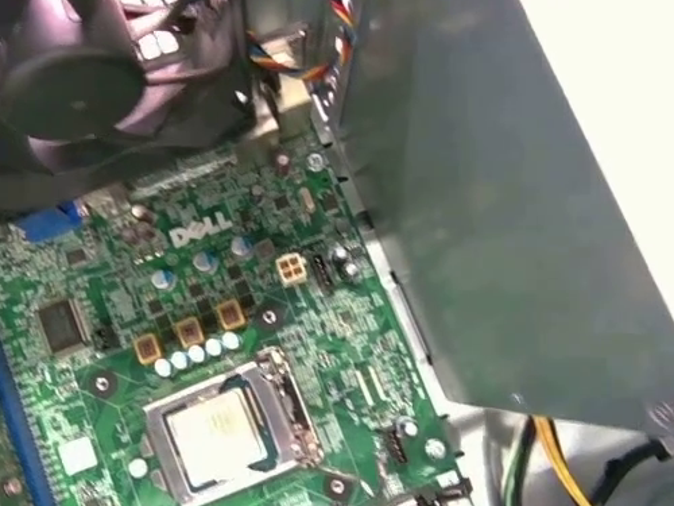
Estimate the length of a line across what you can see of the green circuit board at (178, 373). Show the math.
Actual span ≈ 15.8 cm
Opposite edges: (34, 432), (383, 290)
Span in pixels = √((383 − 34)² + (432 − 290)²) = 377 px
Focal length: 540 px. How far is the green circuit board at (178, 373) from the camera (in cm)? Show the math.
Depth = focal length × actual span / span in pixels = 540 × 15.8 / 377 = 22.6 cm
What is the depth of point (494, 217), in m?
0.130
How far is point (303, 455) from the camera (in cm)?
21.7
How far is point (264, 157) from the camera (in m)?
0.227
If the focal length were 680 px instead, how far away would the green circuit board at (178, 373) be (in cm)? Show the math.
Depth = focal length × actual span / span in pixels = 680 × 15.8 / 377 = 28.5 cm
